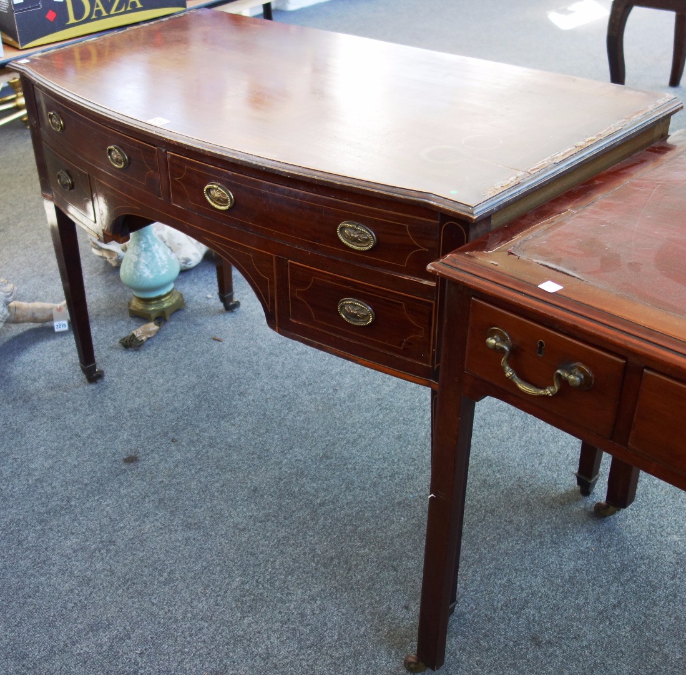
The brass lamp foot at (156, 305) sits 3333 mm from the camera.
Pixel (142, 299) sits 3329 mm from the camera.
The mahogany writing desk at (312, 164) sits 2065 mm from the camera.
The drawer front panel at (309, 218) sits 2096 mm from the camera.
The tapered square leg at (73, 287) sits 2912 mm from the camera.
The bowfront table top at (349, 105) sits 2302 mm from the camera.
